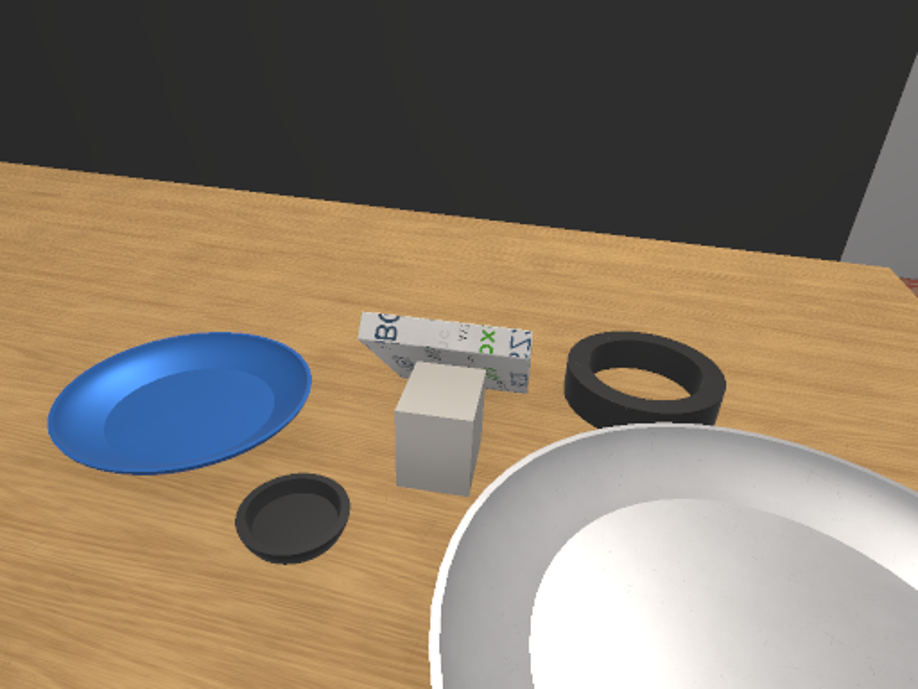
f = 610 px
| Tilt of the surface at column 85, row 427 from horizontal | 27 deg |
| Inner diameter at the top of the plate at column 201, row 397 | 144 mm |
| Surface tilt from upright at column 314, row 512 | 90 deg |
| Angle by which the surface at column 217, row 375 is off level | 1 deg |
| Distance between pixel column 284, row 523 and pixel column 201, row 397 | 132 mm |
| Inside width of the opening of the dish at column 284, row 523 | 47 mm |
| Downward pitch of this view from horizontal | 30 deg |
